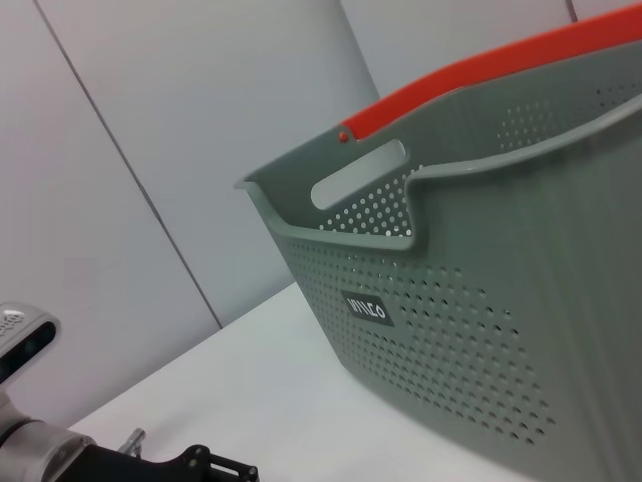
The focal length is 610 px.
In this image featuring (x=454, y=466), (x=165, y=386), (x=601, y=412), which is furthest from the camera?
(x=165, y=386)

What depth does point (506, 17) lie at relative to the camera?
562mm

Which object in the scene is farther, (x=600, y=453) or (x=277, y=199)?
(x=277, y=199)

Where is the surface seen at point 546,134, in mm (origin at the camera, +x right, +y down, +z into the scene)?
(186, -93, 521)

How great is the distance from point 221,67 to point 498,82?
383mm

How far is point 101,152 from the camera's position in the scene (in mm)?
732

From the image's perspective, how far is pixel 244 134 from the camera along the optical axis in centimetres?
80.5

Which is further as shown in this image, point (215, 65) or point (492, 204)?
point (215, 65)

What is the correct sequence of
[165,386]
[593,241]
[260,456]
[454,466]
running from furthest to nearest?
[165,386] > [260,456] > [454,466] > [593,241]

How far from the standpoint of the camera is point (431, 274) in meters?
0.298

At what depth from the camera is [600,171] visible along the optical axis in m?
0.215

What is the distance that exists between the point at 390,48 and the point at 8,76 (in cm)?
44.4

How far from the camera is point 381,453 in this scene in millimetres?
423

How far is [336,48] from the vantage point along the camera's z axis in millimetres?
846

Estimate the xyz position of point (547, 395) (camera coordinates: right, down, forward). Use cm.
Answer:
(10.0, 6.9, 27.9)

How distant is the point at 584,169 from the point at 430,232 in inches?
3.07

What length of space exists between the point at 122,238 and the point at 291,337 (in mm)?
254

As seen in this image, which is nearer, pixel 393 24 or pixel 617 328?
pixel 617 328

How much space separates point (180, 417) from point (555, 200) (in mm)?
497

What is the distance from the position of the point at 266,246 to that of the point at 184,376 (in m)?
0.214

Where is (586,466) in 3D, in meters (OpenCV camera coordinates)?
(0.120, 0.103, 0.284)

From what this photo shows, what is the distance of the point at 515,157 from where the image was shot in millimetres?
215

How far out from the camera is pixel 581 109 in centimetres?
48.3
